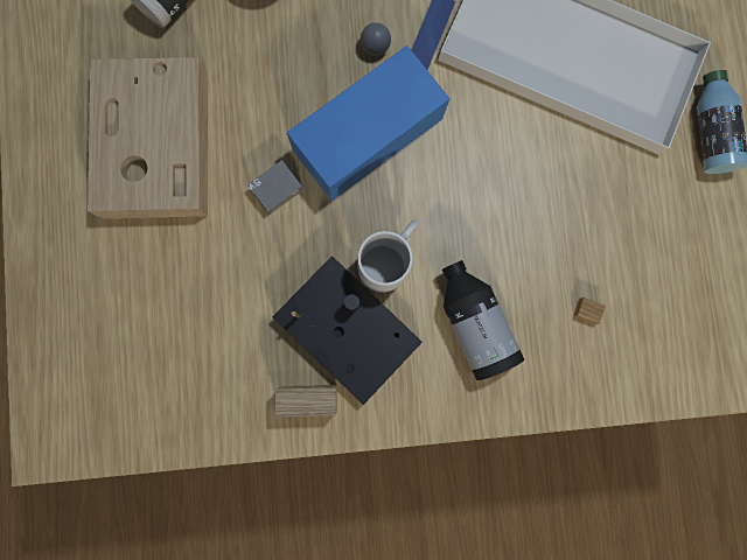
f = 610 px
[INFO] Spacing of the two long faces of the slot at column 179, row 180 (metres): 0.017
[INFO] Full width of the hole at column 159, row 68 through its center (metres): 0.019
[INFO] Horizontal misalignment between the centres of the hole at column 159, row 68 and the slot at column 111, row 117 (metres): 0.089
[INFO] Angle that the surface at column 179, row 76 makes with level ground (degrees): 0
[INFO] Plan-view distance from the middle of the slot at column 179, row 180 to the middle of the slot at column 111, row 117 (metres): 0.123
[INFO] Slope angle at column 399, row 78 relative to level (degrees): 0
